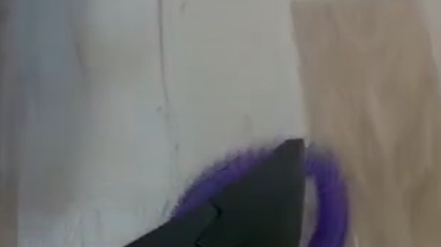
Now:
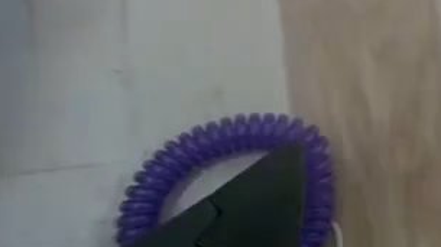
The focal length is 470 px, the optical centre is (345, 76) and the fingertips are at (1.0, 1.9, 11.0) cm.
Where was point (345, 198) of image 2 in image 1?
[357, 212]
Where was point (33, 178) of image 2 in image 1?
[89, 203]
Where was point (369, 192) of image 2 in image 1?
[378, 207]
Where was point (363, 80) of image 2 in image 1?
[370, 110]
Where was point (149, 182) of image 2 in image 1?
[188, 204]
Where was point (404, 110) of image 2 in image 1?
[405, 135]
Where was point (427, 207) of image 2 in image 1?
[430, 219]
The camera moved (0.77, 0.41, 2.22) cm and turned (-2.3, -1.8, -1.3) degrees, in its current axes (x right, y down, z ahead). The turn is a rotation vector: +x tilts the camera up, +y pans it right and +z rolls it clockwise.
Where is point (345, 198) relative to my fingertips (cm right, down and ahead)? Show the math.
Same point in image 1: (357, 212)
Lens distortion: small
Without the rotation = (357, 212) rotated by (2.3, 1.8, 1.3) degrees = (369, 192)
Disparity in x = 369 − 345 = 24 px
Pixels from centre = 369 − 345 = 24 px
Depth = (focal length × move right − pixels from centre × move ahead) / disparity = (470 × 0.77 − 24 × 2.22) / 24 = (361.9 − 53.28) / 24 = 308.62 / 24 = 12.9 cm
Right of the camera = (x − centre x) × depth / focal length = (345 − 345) × 12.9 / 470 = 0.0 cm
Down from the camera = (y − centre y) × depth / focal length = (198 − 76) × 12.9 / 470 = 3.3 cm
Offset = (right, down, depth) − fingertips = (0.0, 3.3, 12.9) − (1.0, 1.9, 11.0) = (-1.0, 1.4, 1.9) cm
Between the fingers? no
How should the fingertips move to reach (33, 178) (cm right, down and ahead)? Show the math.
Same point in image 1: (89, 203)
Lens distortion: small
Without the rotation = (89, 203) rotated by (2.3, 1.8, 1.3) degrees = (108, 176)
Disparity in x = 108 − 33 = 75 px
Pixels from centre = 108 − 345 = -237 px
Depth = (focal length × move right − pixels from centre × move ahead) / disparity = (470 × 0.77 − (-237) × 2.22) / 75 = (361.9 − (-526.14)) / 75 = 888.04 / 75 = 11.8 cm
Right of the camera = (x − centre x) × depth / focal length = (33 − 345) × 11.8 / 470 = -7.8 cm
Down from the camera = (y − centre y) × depth / focal length = (178 − 76) × 11.8 / 470 = 2.6 cm
Offset = (right, down, depth) − fingertips = (-7.8, 2.6, 11.8) − (1.0, 1.9, 11.0) = (-8.8, 0.7, 0.8) cm
Between the fingers? no
